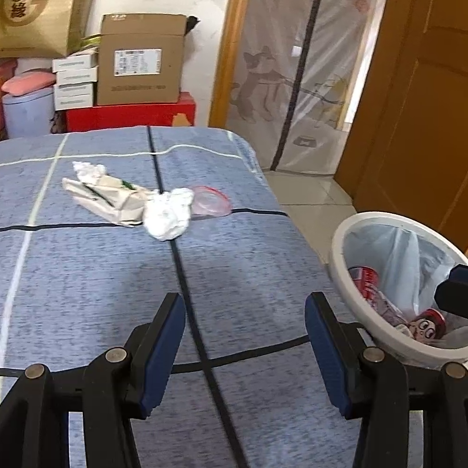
For a two-finger grasp, how wide is the crumpled white tissue?
a: 3 centimetres b: 4 centimetres
b: 4 centimetres
Quick one: depth of the crushed paper carton?
a: 16 centimetres b: 26 centimetres
b: 26 centimetres
Judging from the image, how far is the pink plastic bag seen at (209, 200) from the crushed paper carton seen at (105, 197)?
a: 24 centimetres b: 12 centimetres
b: 12 centimetres
Tell which is farther away: the wooden door or the blue-clothed table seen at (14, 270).
a: the wooden door b: the blue-clothed table
a: the wooden door
Distance of the pink plastic bag from the lens?
a: 32 centimetres b: 19 centimetres c: 55 centimetres d: 96 centimetres
a: 32 centimetres
